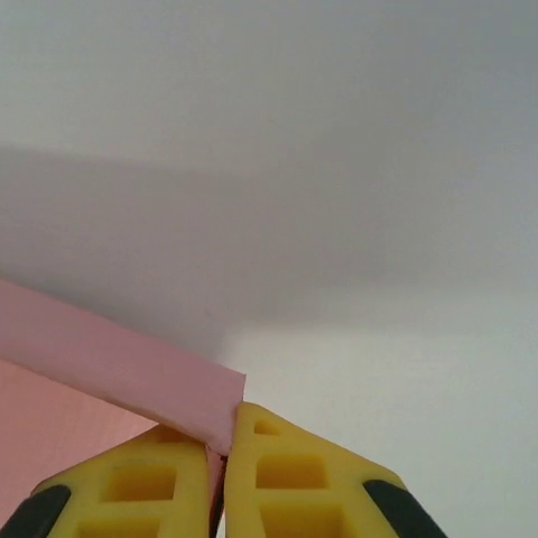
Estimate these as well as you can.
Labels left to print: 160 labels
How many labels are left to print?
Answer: 160 labels
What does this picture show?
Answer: A robotic gripper's two fingers are closed at the edge of a pink, box-like object, with a plain pale surface and a soft shadow beyond.
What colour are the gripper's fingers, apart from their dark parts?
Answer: Yellow
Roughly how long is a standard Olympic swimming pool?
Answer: 50 metres
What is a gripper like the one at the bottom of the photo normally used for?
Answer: Grasping and holding objects
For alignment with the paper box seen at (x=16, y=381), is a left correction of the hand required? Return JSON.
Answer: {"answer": true}
